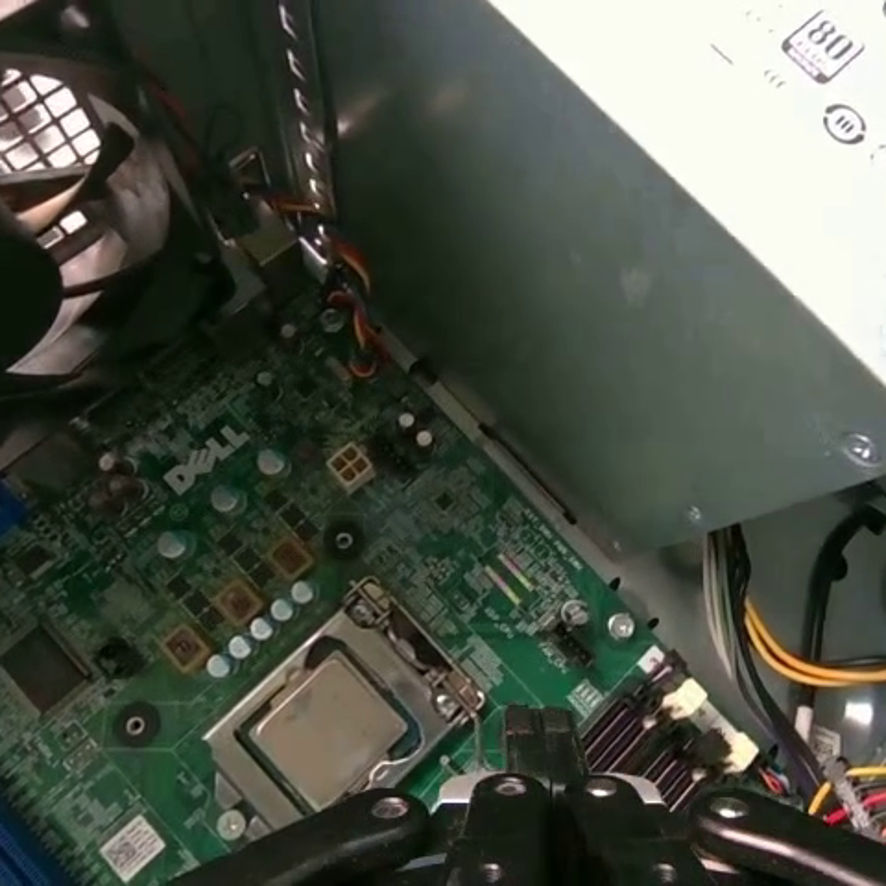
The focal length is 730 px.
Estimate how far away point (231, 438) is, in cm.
22.1
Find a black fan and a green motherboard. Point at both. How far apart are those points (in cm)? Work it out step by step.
Black fan: pixel (24, 327), depth: about 13.3 cm
Green motherboard: pixel (259, 478), depth: about 22.0 cm
Difference across the image: about 3.5 cm
Depth difference = 22.0 - 13.3 = 8.7 cm
Distance = sqrt(difference across the image^2 + depth difference^2) = sqrt(3.5^2 + 8.7^2) = 9.4 cm
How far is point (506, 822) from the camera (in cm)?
9.9
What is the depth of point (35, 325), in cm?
13.5
